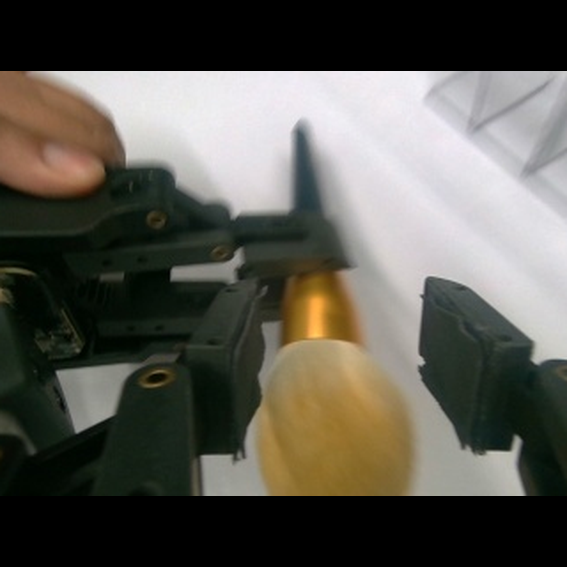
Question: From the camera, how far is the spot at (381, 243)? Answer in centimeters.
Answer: about 19.6 cm

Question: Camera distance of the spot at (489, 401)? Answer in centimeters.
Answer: about 6.9 cm

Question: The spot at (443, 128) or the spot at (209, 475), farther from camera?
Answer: the spot at (443, 128)

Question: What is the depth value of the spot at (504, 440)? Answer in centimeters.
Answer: about 7.2 cm

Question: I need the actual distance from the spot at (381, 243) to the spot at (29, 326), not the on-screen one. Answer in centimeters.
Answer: about 15.3 cm

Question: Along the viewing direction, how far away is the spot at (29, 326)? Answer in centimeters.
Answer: about 13.4 cm

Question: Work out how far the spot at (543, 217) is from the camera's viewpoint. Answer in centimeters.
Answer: about 18.2 cm

